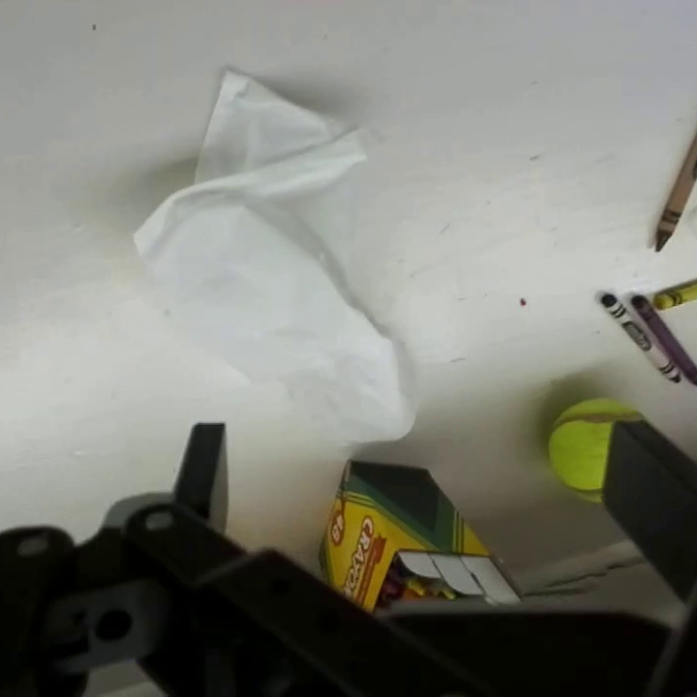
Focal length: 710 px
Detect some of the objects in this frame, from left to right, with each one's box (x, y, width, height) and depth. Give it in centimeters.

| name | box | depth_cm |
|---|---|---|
| white tissue | [135, 73, 280, 369] | 33.4 |
| yellow crayon box | [319, 461, 201, 150] | 36.9 |
| purple crayon | [599, 293, 83, 90] | 42.7 |

